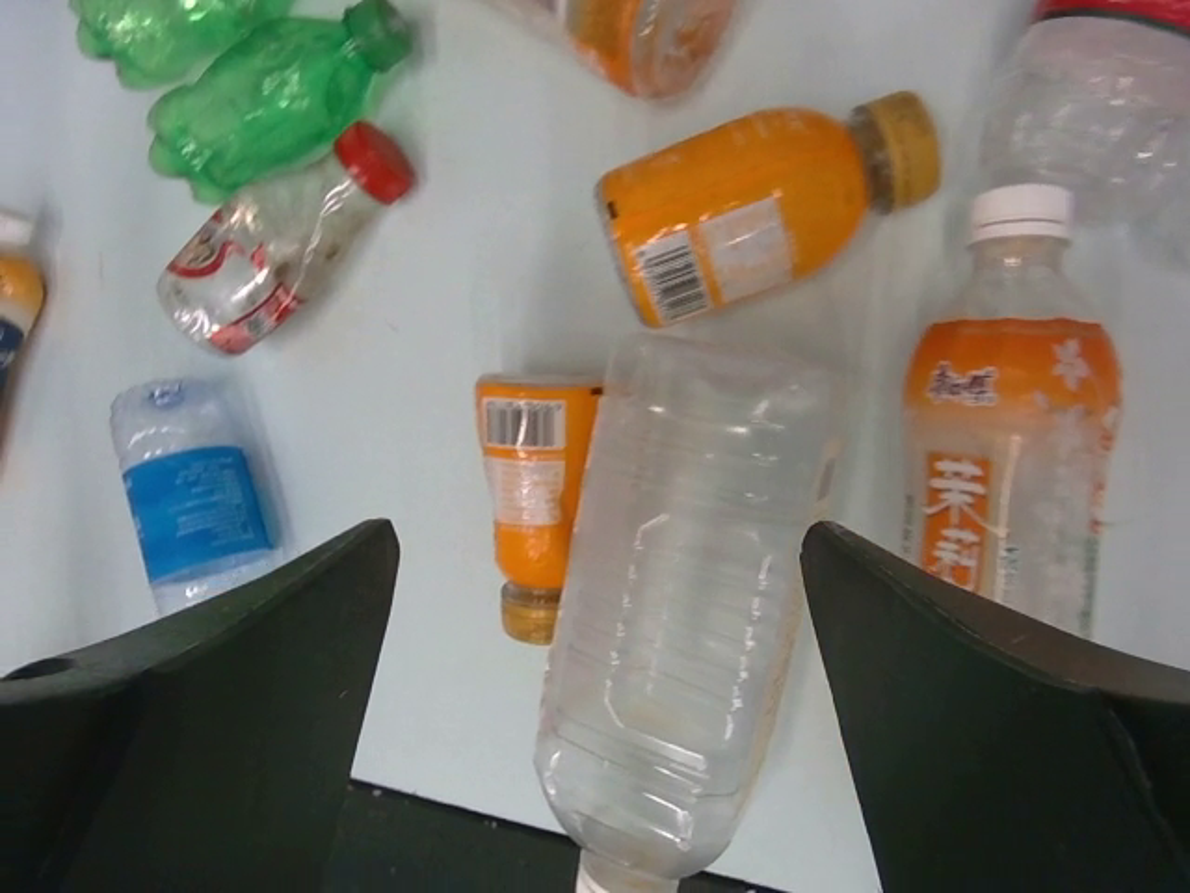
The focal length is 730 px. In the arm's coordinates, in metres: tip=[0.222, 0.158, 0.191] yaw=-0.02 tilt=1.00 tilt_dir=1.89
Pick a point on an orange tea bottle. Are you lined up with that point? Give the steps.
Orange tea bottle: pixel (1014, 380)
Where the gripper would land if lowered straight down: (743, 508)
Error right in the picture ≈ 0.079 m
Error up in the picture ≈ 0.039 m
Picture right, in the arm's axes = (cos(yaw), sin(yaw)) = (cos(-0.02), sin(-0.02)) = (1.000, -0.020)
Picture up, in the arm's axes = (-sin(yaw), cos(yaw)) = (0.020, 1.000)
Move = error right · picture right + error up · picture up = 0.079 · (1.000, -0.020) + 0.039 · (0.020, 1.000) = (0.080, 0.037) m
Goal = tip + move = (0.222, 0.158) + (0.080, 0.037) = (0.302, 0.195) m
Distance to move = √(0.080² + 0.037²) = 0.088 m
Lined up (within 0.02 m)? 0.088 ≥ 0.02, so no
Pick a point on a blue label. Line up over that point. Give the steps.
Blue label: pixel (196, 506)
Where the gripper would land if lowered straight down: (743, 508)
Error right in the picture ≈ -0.307 m
Error up in the picture ≈ -0.007 m
Picture right, in the arm's axes = (cos(yaw), sin(yaw)) = (cos(-0.02), sin(-0.02)) = (1.000, -0.020)
Picture up, in the arm's axes = (-sin(yaw), cos(yaw)) = (0.020, 1.000)
Move = error right · picture right + error up · picture up = -0.307 · (1.000, -0.020) + (-0.007) · (0.020, 1.000) = (-0.307, -0.001) m
Goal = tip + move = (0.222, 0.158) + (-0.307, -0.001) = (-0.085, 0.157) m
Distance to move = √((-0.307)² + (-0.001)²) = 0.307 m
Lined up already (within 0.02 m)? 0.307 ≥ 0.02, so no
